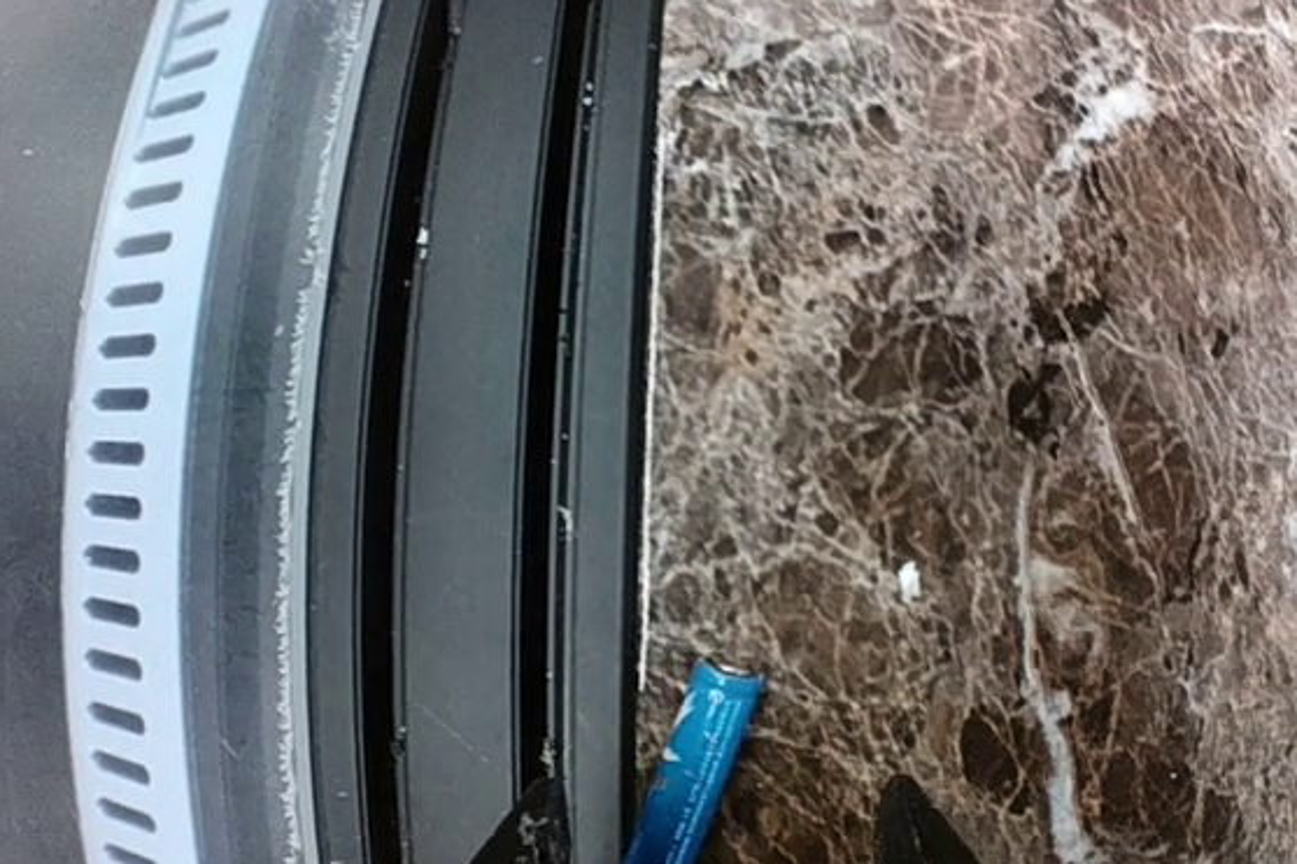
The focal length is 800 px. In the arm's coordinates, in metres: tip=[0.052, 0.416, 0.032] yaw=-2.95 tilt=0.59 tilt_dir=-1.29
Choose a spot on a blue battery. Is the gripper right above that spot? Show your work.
Blue battery: pixel (723, 697)
Spot straight below the gripper: (730, 770)
Offset right in the image ≈ -0.002 m
Offset up in the image ≈ 0.013 m
Image right, in the arm's axes = (cos(yaw), sin(yaw)) = (cos(-2.95), sin(-2.95)) = (-0.982, -0.190)
Image up, in the arm's axes = (-sin(yaw), cos(yaw)) = (0.190, -0.982)
Move = offset right × image right + offset up × image up = -0.002 × (-0.982, -0.190) + 0.013 × (0.190, -0.982) = (0.004, -0.012) m
Goal = tip + move = (0.052, 0.416) + (0.004, -0.012) = (0.056, 0.404) m
Distance to move = √(0.004² + (-0.012)²) = 0.013 m
Lined up (within 0.02 m)? 0.013 < 0.02, so yes
